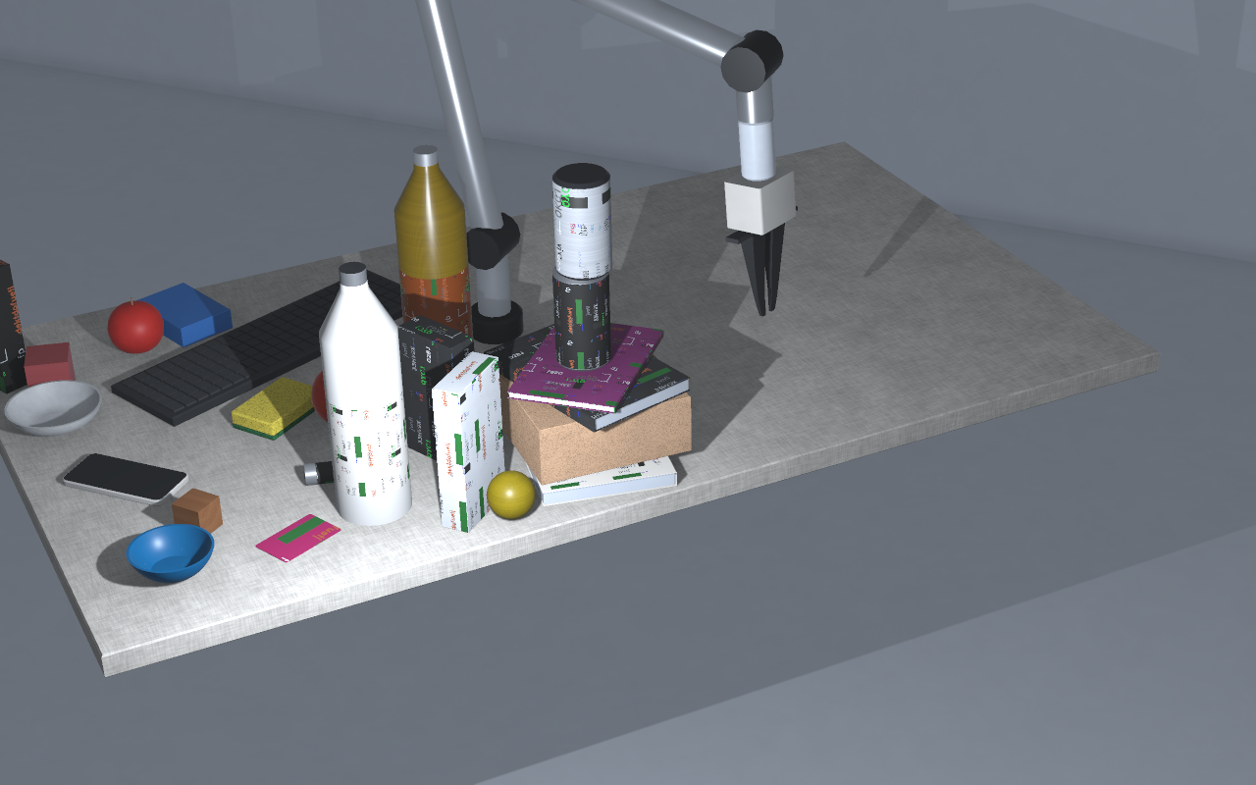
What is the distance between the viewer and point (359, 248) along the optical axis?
17.267 feet

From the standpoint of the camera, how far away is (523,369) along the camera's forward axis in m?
2.553

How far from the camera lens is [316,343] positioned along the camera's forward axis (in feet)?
9.313

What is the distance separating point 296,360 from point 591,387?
19.29 inches

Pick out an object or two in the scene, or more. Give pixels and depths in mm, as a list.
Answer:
- ball [510,495]: 2458 mm
- sponge [275,409]: 2675 mm

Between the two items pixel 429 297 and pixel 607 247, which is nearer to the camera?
pixel 607 247

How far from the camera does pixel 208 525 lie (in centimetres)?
247.2

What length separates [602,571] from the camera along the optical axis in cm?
404.8

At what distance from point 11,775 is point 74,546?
1.259m

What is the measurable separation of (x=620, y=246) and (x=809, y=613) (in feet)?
3.518

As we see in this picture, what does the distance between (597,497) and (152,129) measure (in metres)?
3.738

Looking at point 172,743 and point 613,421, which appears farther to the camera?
point 172,743

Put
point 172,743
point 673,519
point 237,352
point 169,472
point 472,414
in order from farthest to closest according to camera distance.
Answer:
point 673,519
point 172,743
point 237,352
point 169,472
point 472,414

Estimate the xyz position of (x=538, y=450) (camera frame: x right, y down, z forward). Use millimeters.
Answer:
(-104, 68, 2502)

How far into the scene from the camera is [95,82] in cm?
624.5

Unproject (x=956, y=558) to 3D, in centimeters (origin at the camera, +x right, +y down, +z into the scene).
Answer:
(61.9, 31.4, 406.0)

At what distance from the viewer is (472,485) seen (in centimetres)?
245.4

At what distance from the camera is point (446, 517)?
2473 millimetres
